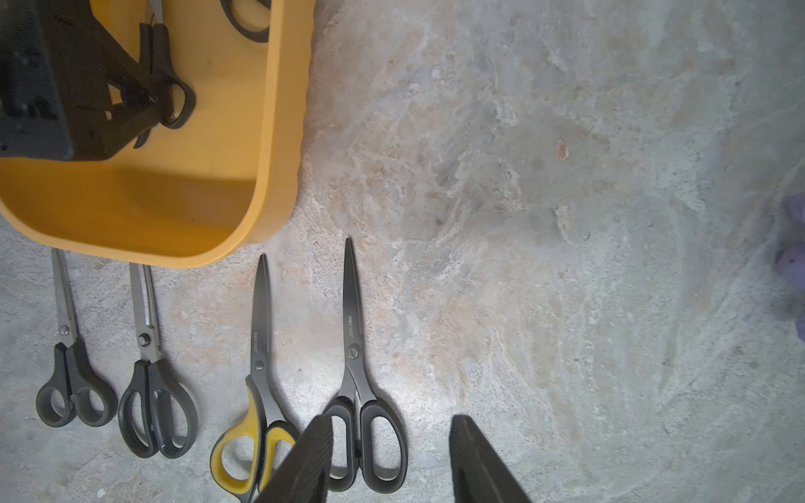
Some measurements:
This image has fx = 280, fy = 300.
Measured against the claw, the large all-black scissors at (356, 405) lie left.
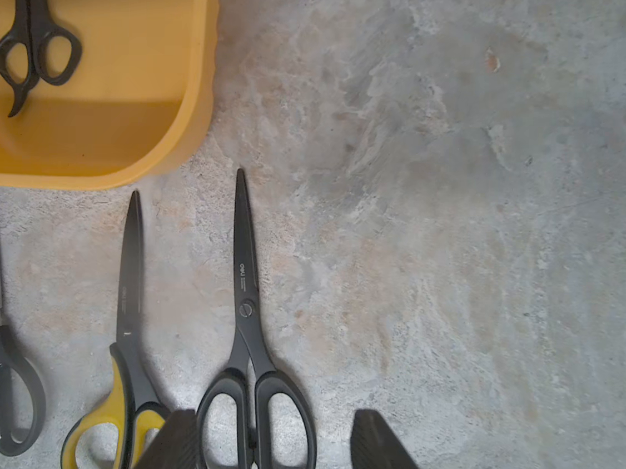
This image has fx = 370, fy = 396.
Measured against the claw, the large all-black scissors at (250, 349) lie left.
